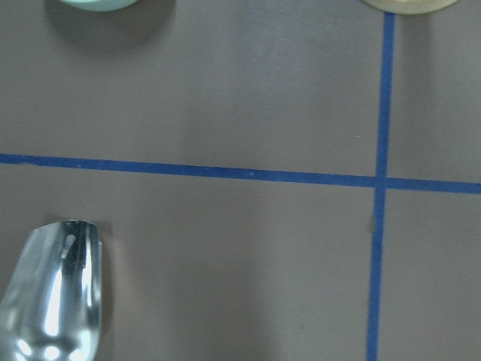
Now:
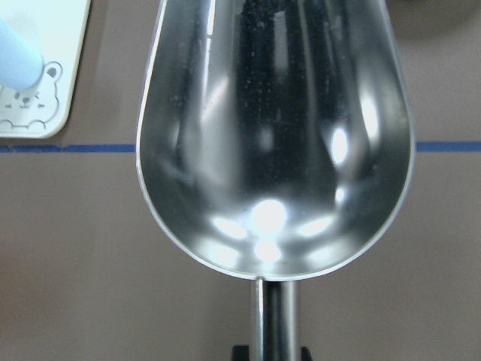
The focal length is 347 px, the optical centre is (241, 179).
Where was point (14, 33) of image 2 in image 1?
out of view
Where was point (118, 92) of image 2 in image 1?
out of view
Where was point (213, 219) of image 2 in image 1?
out of view
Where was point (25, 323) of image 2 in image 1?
out of view
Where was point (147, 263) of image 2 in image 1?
out of view
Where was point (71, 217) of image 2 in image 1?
out of view
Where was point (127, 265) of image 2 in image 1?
out of view
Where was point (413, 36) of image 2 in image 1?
[104, 50]
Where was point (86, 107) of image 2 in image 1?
out of view
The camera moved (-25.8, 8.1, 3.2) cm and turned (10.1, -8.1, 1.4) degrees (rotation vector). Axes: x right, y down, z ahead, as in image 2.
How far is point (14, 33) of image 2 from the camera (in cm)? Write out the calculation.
Same point in image 1: out of view, so can't triangulate
Depth by eye ~ 39.1 cm
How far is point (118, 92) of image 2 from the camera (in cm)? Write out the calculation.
Same point in image 1: out of view, so can't triangulate
Depth by eye ~ 40.9 cm
